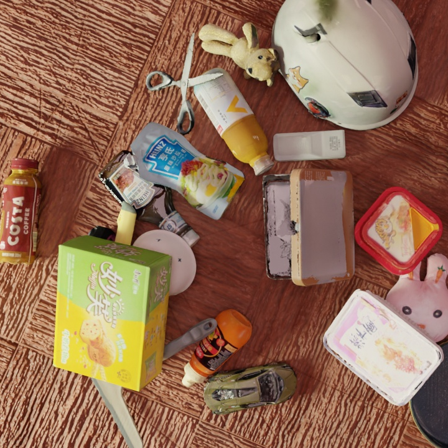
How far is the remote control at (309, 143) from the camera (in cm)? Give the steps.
Edge pixels: (272, 148), (345, 144)
Actual size across the view ≈ 12.6 cm
Apparent size = √((345 - 272)² + (148 - 144)²) = 73 px
Focal length ≈ 570 px
Depth = focal length × actual size / apparent size = 570 × 12.6 / 73 = 98.4 cm
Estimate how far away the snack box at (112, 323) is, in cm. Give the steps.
Edge pixels: (112, 241), (112, 384)
Actual size across the view ≈ 22.3 cm
Apparent size = 384 - 241 = 143 px
Depth = focal length × actual size / apparent size = 570 × 22.3 / 143 = 88.9 cm
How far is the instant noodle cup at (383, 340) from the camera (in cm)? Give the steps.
Edge pixels: (340, 310), (426, 381)
Actual size across the view ≈ 18.3 cm
Apparent size = √((426 - 340)² + (381 - 310)²) = 112 px
Depth = focal length × actual size / apparent size = 570 × 18.3 / 112 = 93.1 cm
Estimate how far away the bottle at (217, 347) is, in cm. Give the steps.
Edge pixels: (243, 314), (185, 386)
Actual size across the view ≈ 15.4 cm
Apparent size = √((243 - 185)² + (386 - 314)²) = 92 px
Depth = focal length × actual size / apparent size = 570 × 15.4 / 92 = 95.4 cm
